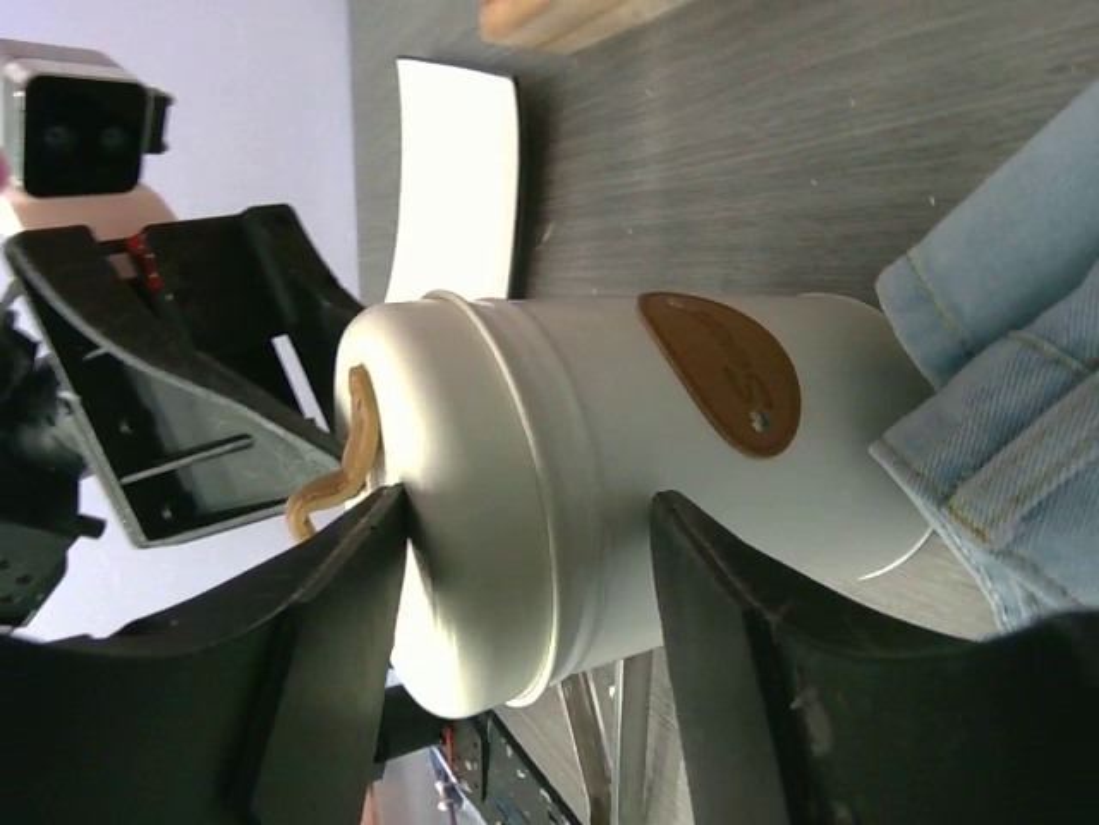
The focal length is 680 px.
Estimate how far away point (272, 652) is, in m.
0.074
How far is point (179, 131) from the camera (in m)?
0.711
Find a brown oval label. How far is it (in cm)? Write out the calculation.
Position in the image: (734, 368)
Endpoints: (687, 296), (786, 445)
Apparent size = √((786 - 687)² + (445 - 296)²) = 179 px
Actual size ≈ 4.7 cm
Distance from the camera = focal length × actual size / apparent size = 680 × 4.7 / 179 = 17.9 cm
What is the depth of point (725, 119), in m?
0.274
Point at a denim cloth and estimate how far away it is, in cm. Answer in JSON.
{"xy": [989, 305], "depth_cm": 15.4}
